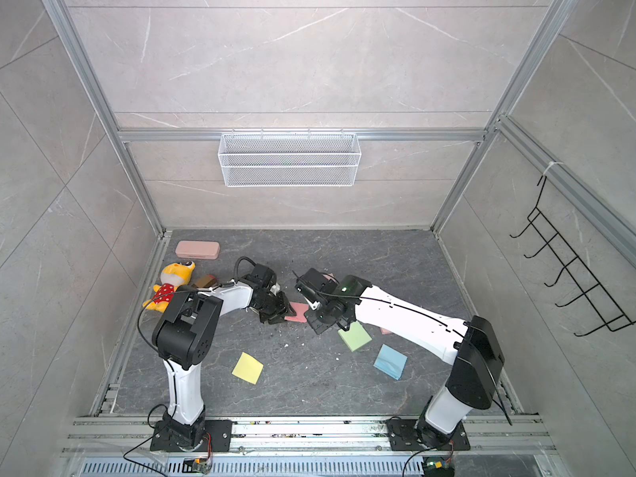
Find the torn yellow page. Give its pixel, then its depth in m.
(247, 368), 0.867 m
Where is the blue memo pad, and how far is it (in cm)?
(392, 362), 86.6 cm
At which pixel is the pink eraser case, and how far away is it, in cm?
(208, 250), 112.6 cm
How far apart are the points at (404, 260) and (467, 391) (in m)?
0.725
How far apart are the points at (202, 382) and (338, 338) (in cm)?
43.2
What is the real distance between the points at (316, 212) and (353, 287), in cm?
67.8
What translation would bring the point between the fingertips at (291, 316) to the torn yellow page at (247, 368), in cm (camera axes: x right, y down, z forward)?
-13.3, 13.5, -8.9
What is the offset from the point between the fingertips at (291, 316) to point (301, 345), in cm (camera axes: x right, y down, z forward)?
2.9, 7.9, -4.8
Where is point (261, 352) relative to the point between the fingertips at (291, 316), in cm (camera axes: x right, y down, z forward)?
-9.5, 9.8, -6.0
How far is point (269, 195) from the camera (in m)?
1.149
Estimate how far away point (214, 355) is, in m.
0.891
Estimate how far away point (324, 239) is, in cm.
120.2
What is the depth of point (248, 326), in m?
0.954
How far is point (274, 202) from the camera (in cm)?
116.8
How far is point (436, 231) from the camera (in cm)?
127.3
